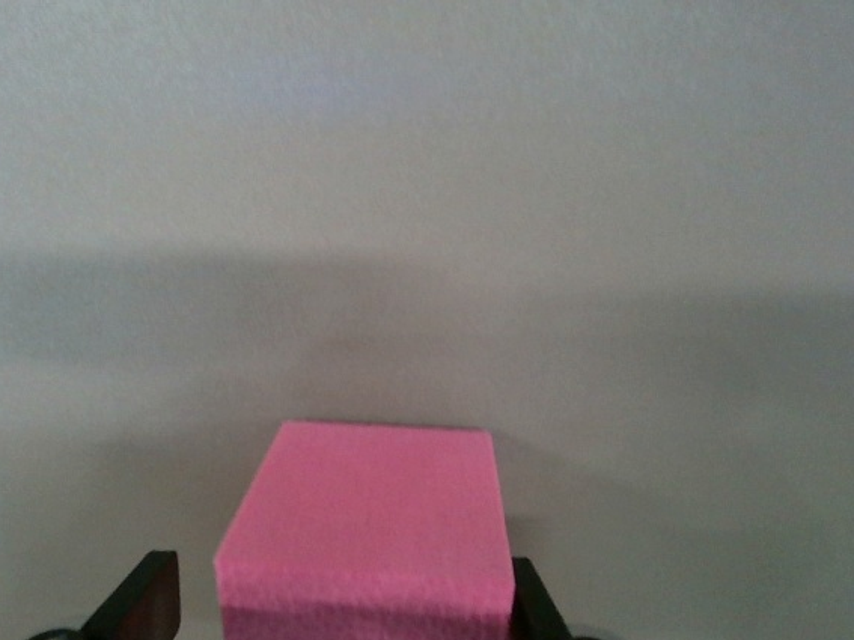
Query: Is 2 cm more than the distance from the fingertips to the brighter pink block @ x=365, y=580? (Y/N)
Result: N
